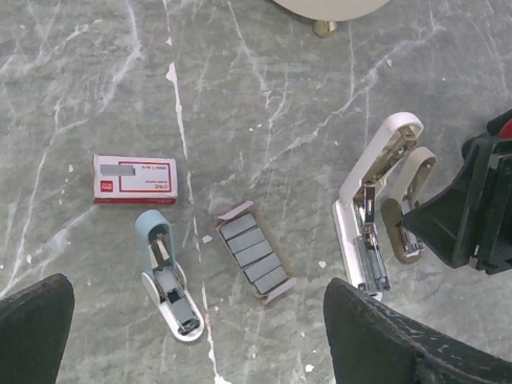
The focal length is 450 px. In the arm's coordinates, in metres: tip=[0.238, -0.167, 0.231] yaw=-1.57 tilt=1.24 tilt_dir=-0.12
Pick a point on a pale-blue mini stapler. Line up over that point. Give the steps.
Pale-blue mini stapler: pixel (170, 293)
Going straight down, the gripper lands at: (116, 342)
Error right in the picture ≈ 0.036 m
Error up in the picture ≈ 0.037 m
Picture right, in the arm's axes = (cos(yaw), sin(yaw)) = (cos(-1.57), sin(-1.57)) = (0.001, -1.000)
Picture up, in the arm's axes = (-sin(yaw), cos(yaw)) = (1.000, 0.001)
Move = error right × picture right + error up × picture up = 0.036 × (0.001, -1.000) + 0.037 × (1.000, 0.001) = (0.037, -0.036) m
Target = tip + move = (0.238, -0.167) + (0.037, -0.036) = (0.275, -0.203) m
Length of the move = √(0.037² + (-0.036)²) = 0.052 m
Lined up to begin with (within 0.02 m)? 0.052 ≥ 0.02, so no
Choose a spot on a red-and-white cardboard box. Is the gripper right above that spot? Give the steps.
Red-and-white cardboard box: pixel (135, 179)
Going straight down, the gripper lands at: (116, 342)
Error right in the picture ≈ 0.003 m
Error up in the picture ≈ 0.129 m
Picture right, in the arm's axes = (cos(yaw), sin(yaw)) = (cos(-1.57), sin(-1.57)) = (0.001, -1.000)
Picture up, in the arm's axes = (-sin(yaw), cos(yaw)) = (1.000, 0.001)
Move = error right × picture right + error up × picture up = 0.003 × (0.001, -1.000) + 0.129 × (1.000, 0.001) = (0.129, -0.003) m
Target = tip + move = (0.238, -0.167) + (0.129, -0.003) = (0.367, -0.170) m
Length of the move = √(0.129² + (-0.003)²) = 0.129 m
Lined up (within 0.02 m)? 0.129 ≥ 0.02, so no
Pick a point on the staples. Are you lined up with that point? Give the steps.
Staples: pixel (253, 252)
Going straight down, the gripper lands at: (116, 342)
Error right in the picture ≈ 0.111 m
Error up in the picture ≈ 0.080 m
Picture right, in the arm's axes = (cos(yaw), sin(yaw)) = (cos(-1.57), sin(-1.57)) = (0.001, -1.000)
Picture up, in the arm's axes = (-sin(yaw), cos(yaw)) = (1.000, 0.001)
Move = error right × picture right + error up × picture up = 0.111 × (0.001, -1.000) + 0.080 × (1.000, 0.001) = (0.080, -0.111) m
Target = tip + move = (0.238, -0.167) + (0.080, -0.111) = (0.318, -0.278) m
Length of the move = √(0.080² + (-0.111)²) = 0.137 m
Lined up (within 0.02 m)? 0.137 ≥ 0.02, so no
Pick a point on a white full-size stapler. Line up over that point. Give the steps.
White full-size stapler: pixel (372, 224)
Going straight down, the gripper lands at: (116, 342)
Error right in the picture ≈ 0.217 m
Error up in the picture ≈ 0.109 m
Picture right, in the arm's axes = (cos(yaw), sin(yaw)) = (cos(-1.57), sin(-1.57)) = (0.001, -1.000)
Picture up, in the arm's axes = (-sin(yaw), cos(yaw)) = (1.000, 0.001)
Move = error right × picture right + error up × picture up = 0.217 × (0.001, -1.000) + 0.109 × (1.000, 0.001) = (0.109, -0.217) m
Target = tip + move = (0.238, -0.167) + (0.109, -0.217) = (0.347, -0.384) m
Length of the move = √(0.109² + (-0.217)²) = 0.243 m
Lined up to begin with (within 0.02 m)? 0.243 ≥ 0.02, so no
